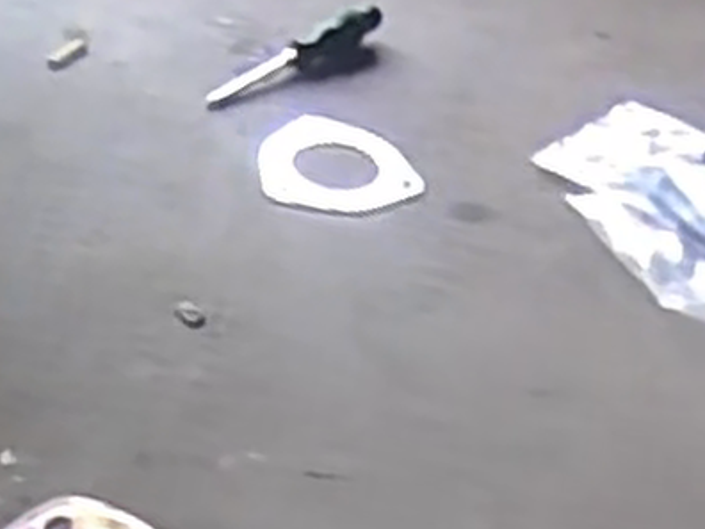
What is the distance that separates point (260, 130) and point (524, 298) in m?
0.234

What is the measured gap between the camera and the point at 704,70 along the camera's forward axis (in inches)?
48.09

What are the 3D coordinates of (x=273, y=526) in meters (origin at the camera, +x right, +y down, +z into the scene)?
(-0.041, 0.134, 0.736)

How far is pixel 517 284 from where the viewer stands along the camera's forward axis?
36.43 inches

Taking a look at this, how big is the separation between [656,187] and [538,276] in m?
0.127

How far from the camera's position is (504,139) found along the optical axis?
107.3 centimetres

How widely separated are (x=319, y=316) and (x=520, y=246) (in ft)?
0.534

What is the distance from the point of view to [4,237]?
0.894 meters

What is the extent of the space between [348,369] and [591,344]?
15.5 centimetres

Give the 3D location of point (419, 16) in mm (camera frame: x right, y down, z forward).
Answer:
(56, -209, 1205)

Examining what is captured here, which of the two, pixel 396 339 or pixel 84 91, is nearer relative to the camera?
pixel 396 339

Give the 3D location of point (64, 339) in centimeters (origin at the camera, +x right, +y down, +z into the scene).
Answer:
(-16.9, 4.5, 82.6)

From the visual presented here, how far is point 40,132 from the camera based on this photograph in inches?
39.49

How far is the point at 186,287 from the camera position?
2.858 ft

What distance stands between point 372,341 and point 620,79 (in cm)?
42.4

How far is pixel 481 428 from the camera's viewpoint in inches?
32.00

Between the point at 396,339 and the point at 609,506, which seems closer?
the point at 609,506

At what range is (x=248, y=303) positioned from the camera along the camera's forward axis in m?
0.867

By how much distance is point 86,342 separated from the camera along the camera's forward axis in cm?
82.6

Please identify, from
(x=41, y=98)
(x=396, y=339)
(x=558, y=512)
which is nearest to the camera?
(x=558, y=512)

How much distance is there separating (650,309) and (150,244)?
314 millimetres

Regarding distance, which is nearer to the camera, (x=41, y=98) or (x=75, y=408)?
(x=75, y=408)

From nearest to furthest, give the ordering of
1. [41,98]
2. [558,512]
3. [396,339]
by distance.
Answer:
1. [558,512]
2. [396,339]
3. [41,98]
